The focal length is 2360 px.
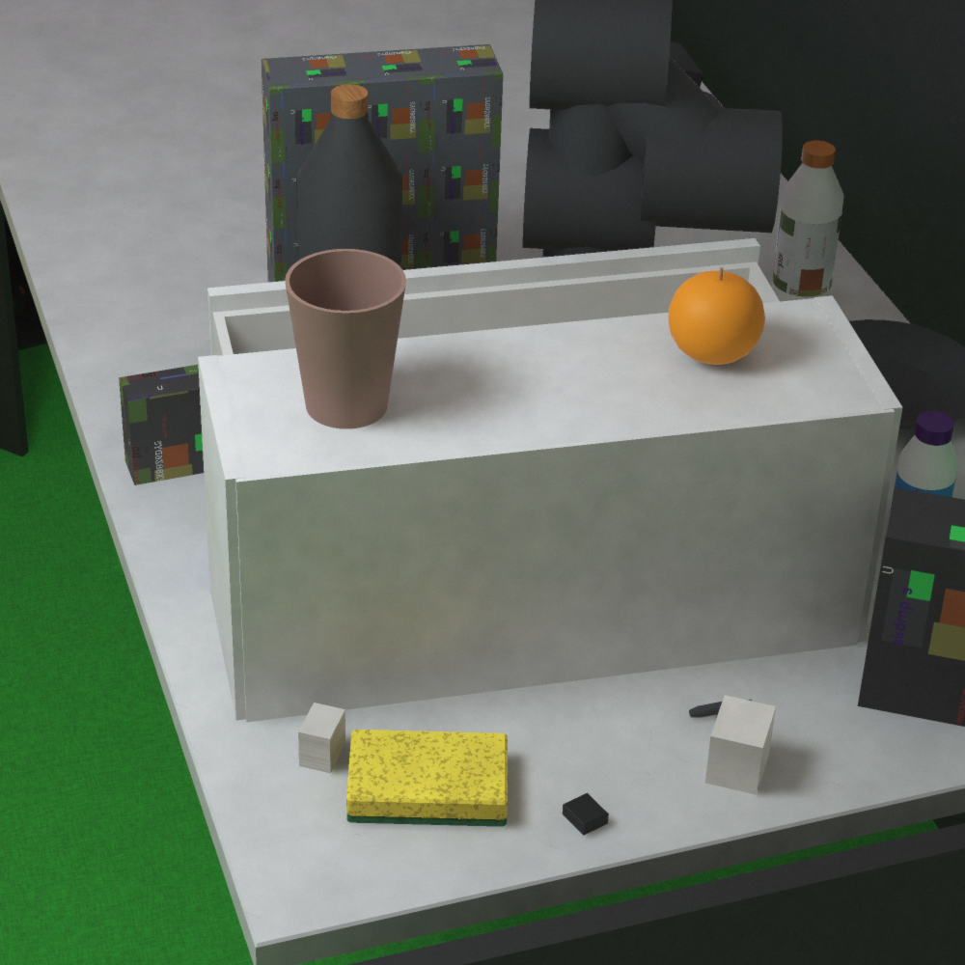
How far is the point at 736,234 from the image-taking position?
2.368 meters

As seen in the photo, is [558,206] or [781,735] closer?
[781,735]

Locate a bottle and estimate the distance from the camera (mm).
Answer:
[809, 227], 2203 mm

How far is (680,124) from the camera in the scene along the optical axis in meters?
1.949

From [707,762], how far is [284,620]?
1.070 ft

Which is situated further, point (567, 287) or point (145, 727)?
point (145, 727)

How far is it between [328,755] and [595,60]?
0.613 m

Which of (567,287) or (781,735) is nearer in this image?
(781,735)

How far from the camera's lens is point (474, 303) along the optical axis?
1.909m

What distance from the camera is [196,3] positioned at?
9.040 feet

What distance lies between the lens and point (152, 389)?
6.443 ft

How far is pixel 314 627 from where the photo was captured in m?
1.730

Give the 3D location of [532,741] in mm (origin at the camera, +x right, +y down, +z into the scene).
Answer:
(37, 194, 1763)

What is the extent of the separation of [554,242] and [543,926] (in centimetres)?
75.6

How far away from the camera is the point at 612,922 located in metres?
1.434

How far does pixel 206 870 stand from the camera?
2679 mm

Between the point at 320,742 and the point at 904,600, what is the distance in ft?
1.445

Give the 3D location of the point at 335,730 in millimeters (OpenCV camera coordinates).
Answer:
(-107, 180, 1719)
